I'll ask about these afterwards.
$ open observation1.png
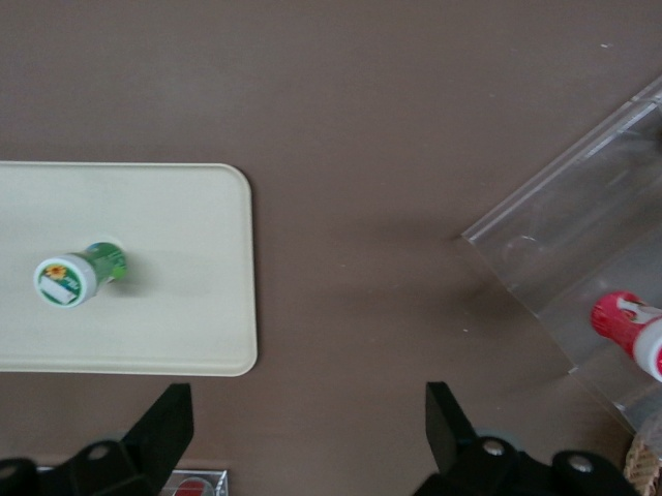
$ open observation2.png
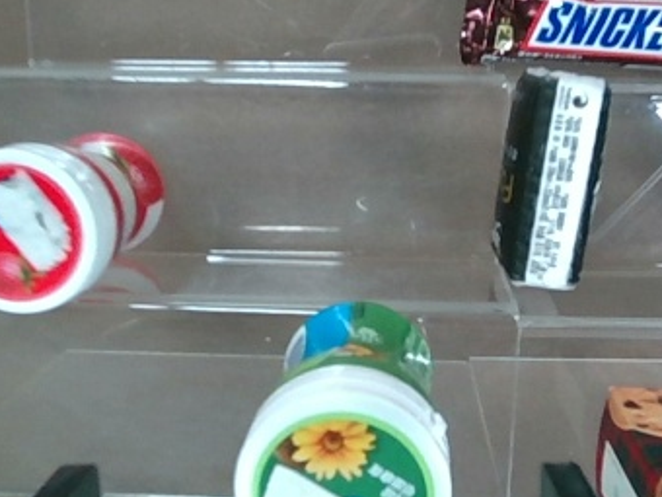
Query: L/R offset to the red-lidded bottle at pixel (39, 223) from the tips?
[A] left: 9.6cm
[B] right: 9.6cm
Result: A
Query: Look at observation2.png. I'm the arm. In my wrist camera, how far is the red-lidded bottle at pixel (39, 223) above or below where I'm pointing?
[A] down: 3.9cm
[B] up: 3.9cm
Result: B
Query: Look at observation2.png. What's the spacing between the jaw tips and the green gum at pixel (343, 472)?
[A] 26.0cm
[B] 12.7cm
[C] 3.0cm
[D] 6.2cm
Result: C
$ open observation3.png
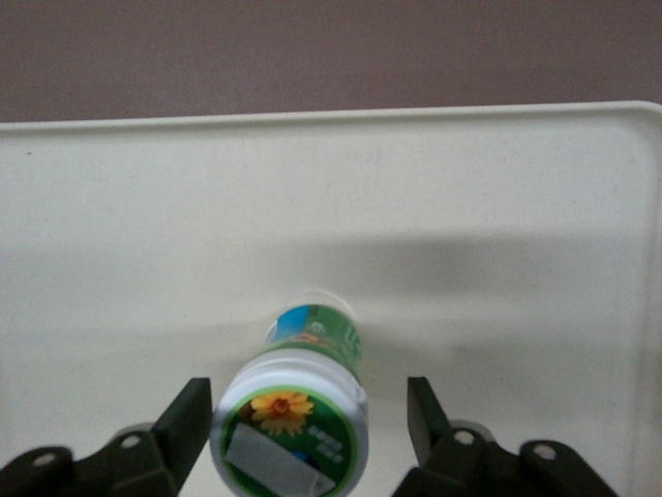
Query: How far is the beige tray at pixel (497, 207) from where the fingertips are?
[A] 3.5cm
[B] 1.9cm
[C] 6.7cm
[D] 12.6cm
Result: D
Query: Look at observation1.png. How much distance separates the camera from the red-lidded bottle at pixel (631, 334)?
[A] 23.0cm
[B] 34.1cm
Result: B
